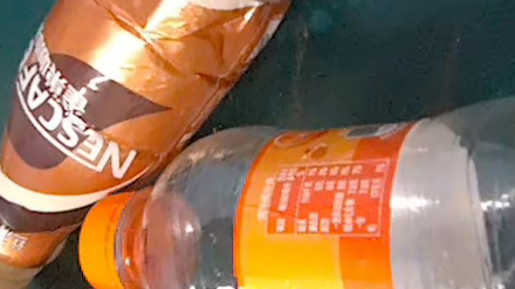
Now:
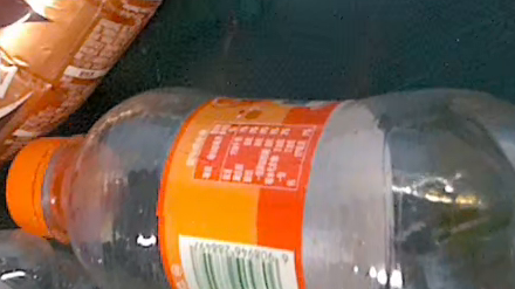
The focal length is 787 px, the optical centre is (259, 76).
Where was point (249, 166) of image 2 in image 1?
[324, 214]
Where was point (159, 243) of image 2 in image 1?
out of view
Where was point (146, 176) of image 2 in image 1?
[221, 225]
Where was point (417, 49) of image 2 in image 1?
[507, 59]
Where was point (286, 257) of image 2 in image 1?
out of view
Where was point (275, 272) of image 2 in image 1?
out of view
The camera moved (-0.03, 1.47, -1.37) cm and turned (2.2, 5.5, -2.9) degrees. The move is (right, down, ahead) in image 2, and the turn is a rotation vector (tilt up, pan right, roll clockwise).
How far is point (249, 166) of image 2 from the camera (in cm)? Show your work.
In image 1: (324, 214)
Lens distortion: small, but non-square pixels can throw off triangulation
Depth by eye ~ 19.0 cm
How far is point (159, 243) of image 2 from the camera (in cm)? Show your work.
In image 1: out of view, so can't triangulate
Depth by eye ~ 20.0 cm
